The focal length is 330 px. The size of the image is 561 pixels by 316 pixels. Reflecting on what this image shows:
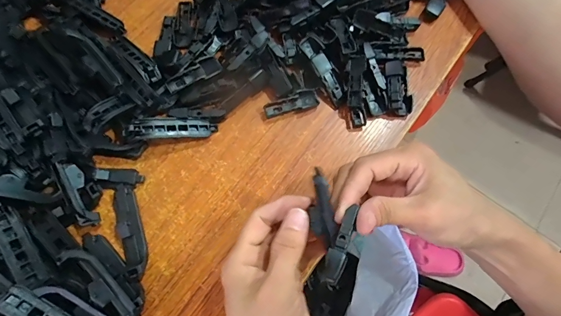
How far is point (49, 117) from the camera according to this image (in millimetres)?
254

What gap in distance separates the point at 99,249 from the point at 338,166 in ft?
0.694

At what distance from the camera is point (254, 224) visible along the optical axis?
22.2 cm

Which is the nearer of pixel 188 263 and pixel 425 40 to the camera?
pixel 188 263

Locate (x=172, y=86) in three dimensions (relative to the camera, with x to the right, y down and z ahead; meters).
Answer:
(-0.097, -0.064, 0.291)

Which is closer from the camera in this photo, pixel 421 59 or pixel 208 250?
pixel 208 250

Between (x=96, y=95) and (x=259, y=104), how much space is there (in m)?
0.144

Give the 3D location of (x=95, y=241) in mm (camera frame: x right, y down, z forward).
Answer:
(-151, 68, 265)

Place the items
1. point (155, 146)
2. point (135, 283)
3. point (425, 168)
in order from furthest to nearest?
point (155, 146) > point (135, 283) > point (425, 168)

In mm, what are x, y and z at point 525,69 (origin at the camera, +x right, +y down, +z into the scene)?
(234, -85, 311)

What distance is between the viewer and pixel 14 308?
218 millimetres

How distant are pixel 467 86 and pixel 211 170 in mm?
1001

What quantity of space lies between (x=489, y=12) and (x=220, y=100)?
0.275 m

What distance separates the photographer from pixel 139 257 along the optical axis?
0.258 meters

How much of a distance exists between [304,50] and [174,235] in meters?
0.205

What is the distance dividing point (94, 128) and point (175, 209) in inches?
3.63

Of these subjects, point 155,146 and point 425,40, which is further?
point 425,40

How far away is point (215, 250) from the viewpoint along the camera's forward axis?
10.67 inches

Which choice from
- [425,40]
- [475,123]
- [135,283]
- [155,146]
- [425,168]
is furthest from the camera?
[475,123]

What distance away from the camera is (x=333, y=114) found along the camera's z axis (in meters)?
0.308

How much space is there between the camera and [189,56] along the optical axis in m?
0.315

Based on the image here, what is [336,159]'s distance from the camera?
294 millimetres

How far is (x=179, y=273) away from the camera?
26.5cm
